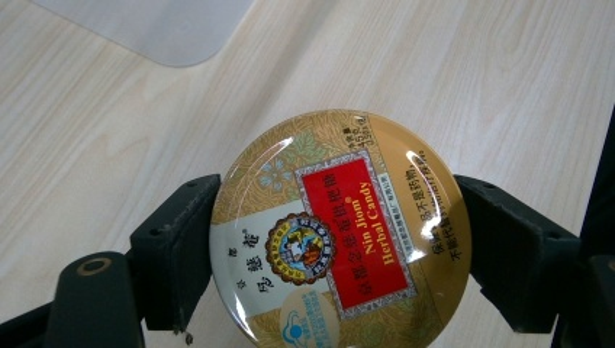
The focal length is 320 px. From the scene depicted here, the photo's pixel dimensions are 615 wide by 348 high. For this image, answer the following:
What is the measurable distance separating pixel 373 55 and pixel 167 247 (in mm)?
168

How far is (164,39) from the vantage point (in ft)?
0.615

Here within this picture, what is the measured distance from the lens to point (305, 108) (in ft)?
0.595

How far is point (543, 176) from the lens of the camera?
0.179m

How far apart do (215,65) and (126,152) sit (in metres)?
0.070

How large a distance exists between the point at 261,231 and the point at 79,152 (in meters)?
0.147

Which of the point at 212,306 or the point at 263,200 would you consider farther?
the point at 212,306

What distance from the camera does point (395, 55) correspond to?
192mm

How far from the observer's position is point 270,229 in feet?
0.257

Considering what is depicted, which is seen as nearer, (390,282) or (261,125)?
(390,282)

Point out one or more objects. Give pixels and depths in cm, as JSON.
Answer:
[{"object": "round candy tin", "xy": [338, 232], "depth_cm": 7.9}]

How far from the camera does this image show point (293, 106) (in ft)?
0.595

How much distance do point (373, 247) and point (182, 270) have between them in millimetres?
45

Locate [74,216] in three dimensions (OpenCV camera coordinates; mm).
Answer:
(-121, 22, 162)

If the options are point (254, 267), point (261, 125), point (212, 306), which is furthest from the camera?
point (261, 125)

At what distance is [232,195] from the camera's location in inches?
3.15

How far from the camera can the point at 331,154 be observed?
3.18 inches

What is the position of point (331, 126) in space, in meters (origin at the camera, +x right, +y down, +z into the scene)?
(0.006, -0.012, 0.082)
